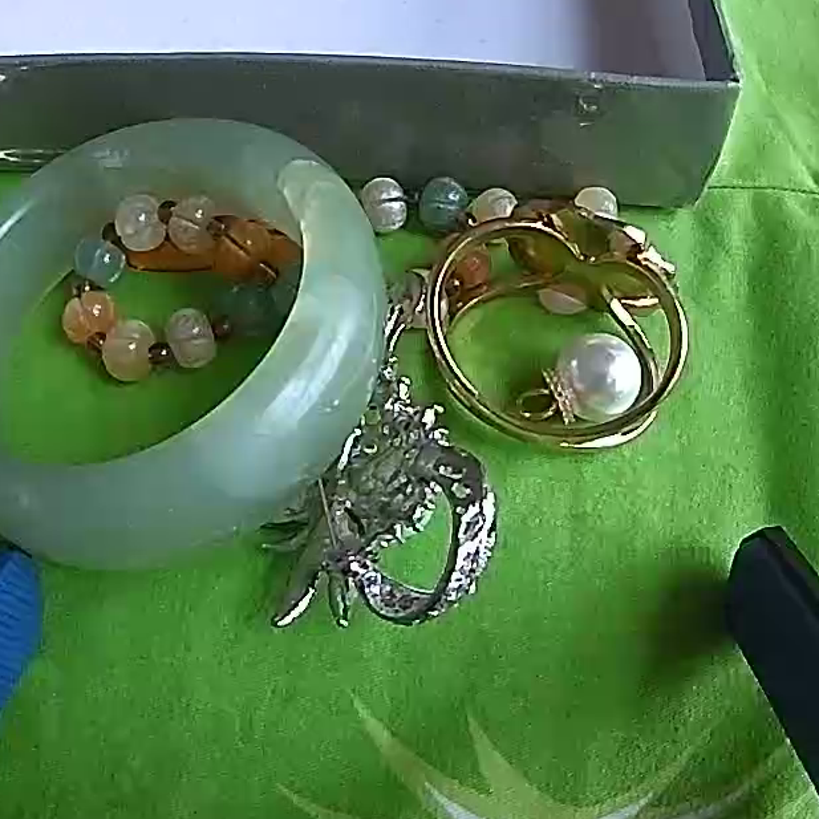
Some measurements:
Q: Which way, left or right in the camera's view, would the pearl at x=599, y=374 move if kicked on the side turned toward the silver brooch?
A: right
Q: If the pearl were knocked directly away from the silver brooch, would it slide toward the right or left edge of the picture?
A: right
